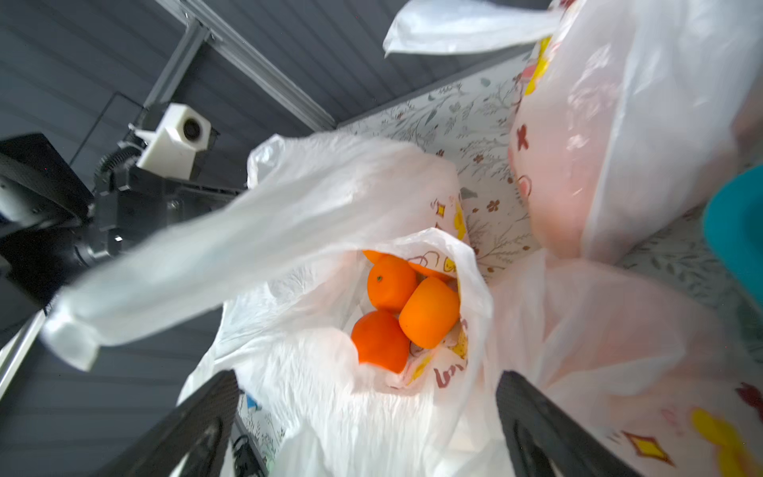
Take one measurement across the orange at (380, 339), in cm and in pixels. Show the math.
True span ≈ 7.1 cm
Edges: (352, 331), (409, 347)
Span in the image = √((409 − 352)² + (347 − 331)²) = 59 px
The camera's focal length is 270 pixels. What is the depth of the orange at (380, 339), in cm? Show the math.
Distance = focal length × true span / span in the image = 270 × 7.1 / 59 = 32.5 cm
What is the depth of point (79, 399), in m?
0.518
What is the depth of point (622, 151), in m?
0.176
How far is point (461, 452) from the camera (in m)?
0.138
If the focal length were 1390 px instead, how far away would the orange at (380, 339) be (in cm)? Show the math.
Distance = focal length × true span / span in the image = 1390 × 7.1 / 59 = 167.3 cm
